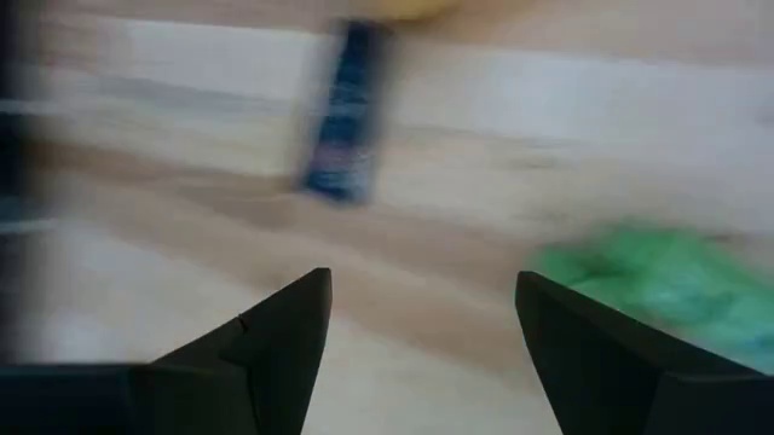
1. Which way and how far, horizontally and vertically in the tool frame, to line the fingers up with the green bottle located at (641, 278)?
right: 100 millimetres; down: 27 millimetres
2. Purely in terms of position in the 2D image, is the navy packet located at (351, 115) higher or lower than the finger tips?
higher
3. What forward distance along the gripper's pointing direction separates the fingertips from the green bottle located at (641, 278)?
53 millimetres
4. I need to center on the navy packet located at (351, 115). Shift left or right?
left
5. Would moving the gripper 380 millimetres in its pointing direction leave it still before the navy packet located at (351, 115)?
no
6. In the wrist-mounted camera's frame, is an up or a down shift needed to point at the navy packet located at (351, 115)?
up
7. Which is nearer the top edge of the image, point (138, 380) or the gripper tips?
the gripper tips
